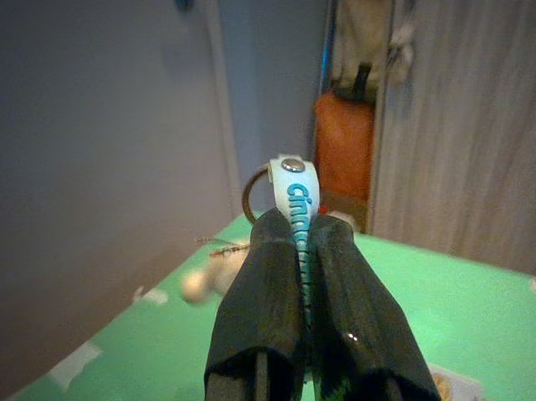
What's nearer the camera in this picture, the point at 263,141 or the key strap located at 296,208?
the key strap located at 296,208
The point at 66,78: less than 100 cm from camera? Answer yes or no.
yes
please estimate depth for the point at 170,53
approximately 71.8 cm
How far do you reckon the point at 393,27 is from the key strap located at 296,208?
approximately 77.7 cm
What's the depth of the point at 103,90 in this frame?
approximately 63.6 cm
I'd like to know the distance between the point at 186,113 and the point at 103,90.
approximately 19.4 cm
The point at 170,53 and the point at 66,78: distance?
approximately 21.7 cm
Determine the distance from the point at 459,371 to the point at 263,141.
approximately 76.7 cm
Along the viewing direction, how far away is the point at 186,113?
approximately 79.1 cm
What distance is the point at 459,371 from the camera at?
approximately 32.0 cm
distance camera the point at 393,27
approximately 72.4 cm
